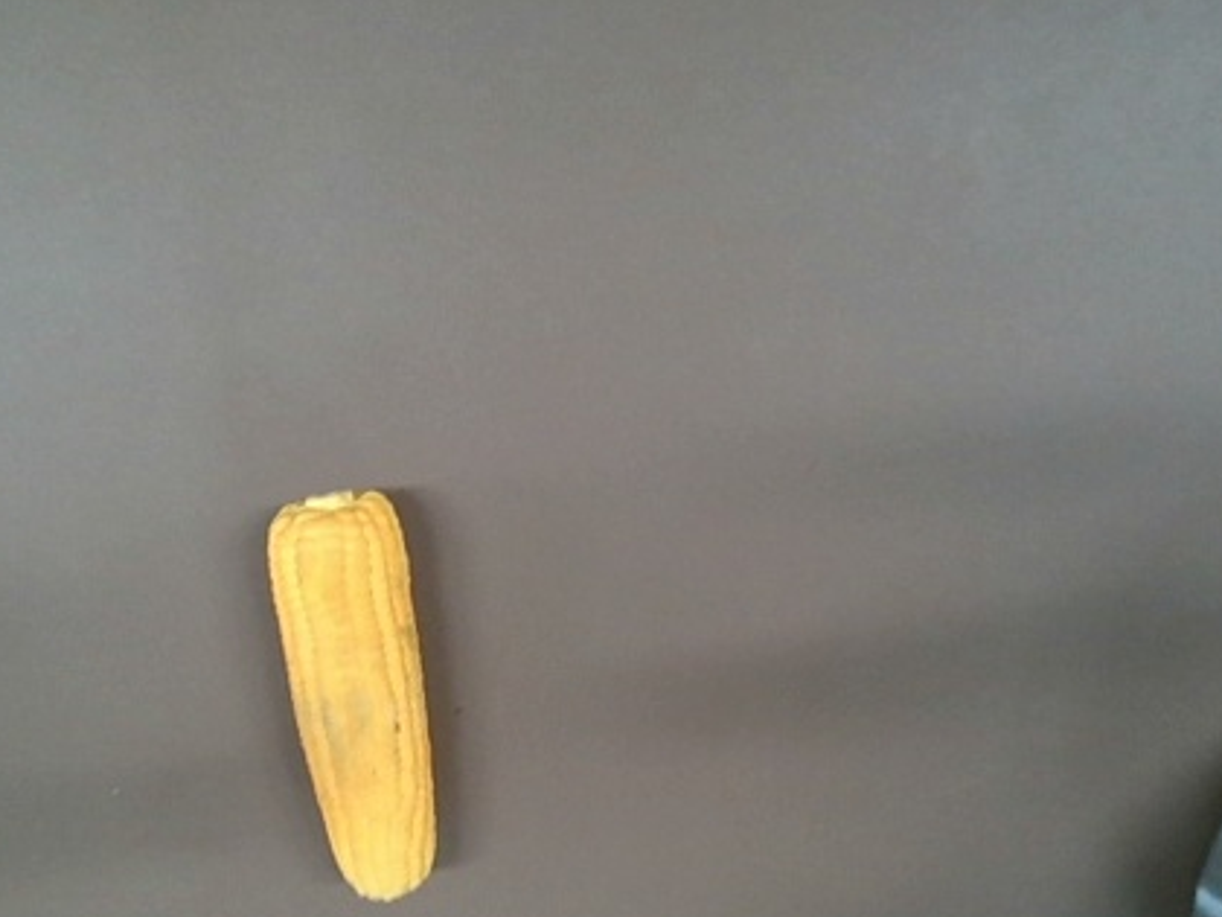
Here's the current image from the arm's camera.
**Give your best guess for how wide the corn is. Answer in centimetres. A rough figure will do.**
Around 5 centimeters, I'd say.

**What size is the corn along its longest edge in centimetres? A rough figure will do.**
around 16 centimeters

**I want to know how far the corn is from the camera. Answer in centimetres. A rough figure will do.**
Depth: 39 centimeters.

